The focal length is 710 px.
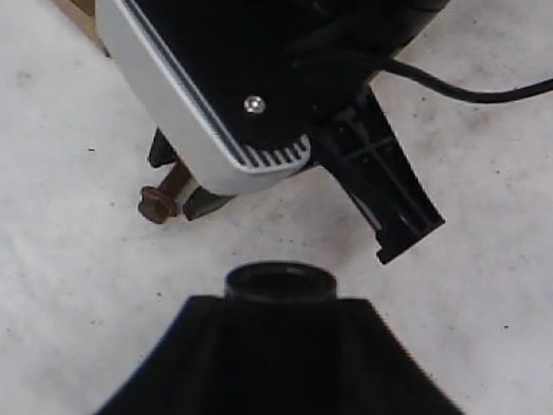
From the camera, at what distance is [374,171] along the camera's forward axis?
0.24 metres

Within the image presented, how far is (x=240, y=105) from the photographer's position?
0.17 meters

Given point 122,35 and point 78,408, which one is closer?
point 122,35

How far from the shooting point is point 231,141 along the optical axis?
17.1 cm

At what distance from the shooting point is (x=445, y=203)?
1.180ft

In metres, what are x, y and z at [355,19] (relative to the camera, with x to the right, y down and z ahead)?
(0.023, -0.054, 0.199)

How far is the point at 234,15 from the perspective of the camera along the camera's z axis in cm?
17.7

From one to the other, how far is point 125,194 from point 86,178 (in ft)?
0.06

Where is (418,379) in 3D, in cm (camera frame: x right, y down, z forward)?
(1.8, 2.1, 9.2)

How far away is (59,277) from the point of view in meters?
0.32

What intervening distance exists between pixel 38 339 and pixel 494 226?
0.22 metres

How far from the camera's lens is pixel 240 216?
339 mm

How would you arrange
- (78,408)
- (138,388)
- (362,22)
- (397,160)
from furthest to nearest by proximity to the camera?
(78,408), (397,160), (362,22), (138,388)

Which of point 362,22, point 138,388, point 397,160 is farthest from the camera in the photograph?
point 397,160

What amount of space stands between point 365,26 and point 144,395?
144 millimetres

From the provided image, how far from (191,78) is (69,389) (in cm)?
18.3

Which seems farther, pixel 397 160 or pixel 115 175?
pixel 115 175

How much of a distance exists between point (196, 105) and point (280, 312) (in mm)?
78

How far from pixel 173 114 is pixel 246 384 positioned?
0.279 feet

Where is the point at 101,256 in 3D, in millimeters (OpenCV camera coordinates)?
(-79, 22, 321)

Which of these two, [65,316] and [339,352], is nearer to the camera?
[339,352]

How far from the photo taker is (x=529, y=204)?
36.8cm

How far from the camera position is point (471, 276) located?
1.147 feet
